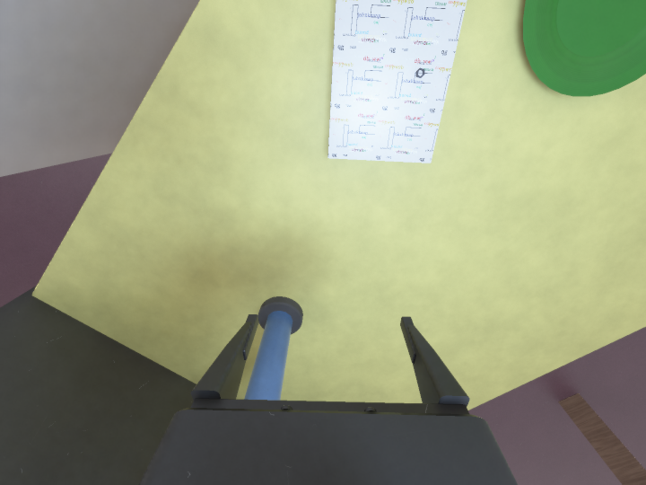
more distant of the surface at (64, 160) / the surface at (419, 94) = the surface at (64, 160)
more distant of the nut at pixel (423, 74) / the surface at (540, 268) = the surface at (540, 268)
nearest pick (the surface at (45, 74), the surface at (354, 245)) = the surface at (354, 245)
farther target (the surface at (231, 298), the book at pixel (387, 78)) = the surface at (231, 298)
